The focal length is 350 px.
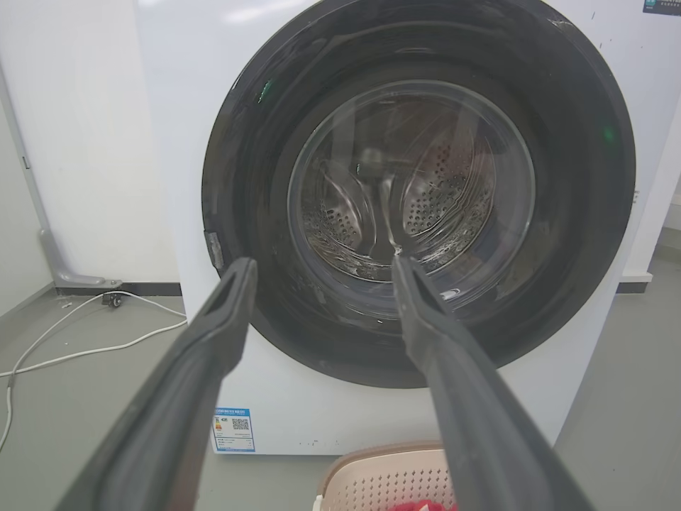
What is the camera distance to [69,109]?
89.2cm

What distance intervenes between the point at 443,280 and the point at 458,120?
8.93 inches

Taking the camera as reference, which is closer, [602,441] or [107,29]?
[602,441]

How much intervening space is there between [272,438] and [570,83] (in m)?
0.662

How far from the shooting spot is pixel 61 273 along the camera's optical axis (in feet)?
3.595

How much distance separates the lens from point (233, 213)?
0.408 m

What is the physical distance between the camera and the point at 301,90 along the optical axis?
360 millimetres

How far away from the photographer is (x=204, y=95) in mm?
380

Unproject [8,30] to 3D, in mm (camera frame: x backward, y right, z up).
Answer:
(-800, -842, 573)

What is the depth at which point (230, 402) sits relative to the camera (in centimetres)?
57.1

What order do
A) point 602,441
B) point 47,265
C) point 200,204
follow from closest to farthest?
point 200,204, point 602,441, point 47,265

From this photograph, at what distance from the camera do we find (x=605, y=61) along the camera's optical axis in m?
0.335

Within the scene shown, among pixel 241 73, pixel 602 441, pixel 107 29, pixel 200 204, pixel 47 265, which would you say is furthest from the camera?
pixel 47 265

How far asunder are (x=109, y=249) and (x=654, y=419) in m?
1.499

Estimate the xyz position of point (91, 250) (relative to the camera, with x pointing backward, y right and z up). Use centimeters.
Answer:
(-108.8, -80.1, 1.6)

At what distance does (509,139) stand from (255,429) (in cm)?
59.0

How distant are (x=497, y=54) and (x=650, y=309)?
118.2 centimetres

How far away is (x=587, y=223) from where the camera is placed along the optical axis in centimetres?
40.9

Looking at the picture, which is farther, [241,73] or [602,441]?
[602,441]

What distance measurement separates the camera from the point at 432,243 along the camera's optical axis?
51.7 cm

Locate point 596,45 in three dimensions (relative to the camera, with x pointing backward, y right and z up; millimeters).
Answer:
(-360, 273, 225)

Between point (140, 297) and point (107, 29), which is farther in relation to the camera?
point (140, 297)

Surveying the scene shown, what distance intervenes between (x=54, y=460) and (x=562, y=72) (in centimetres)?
101.1
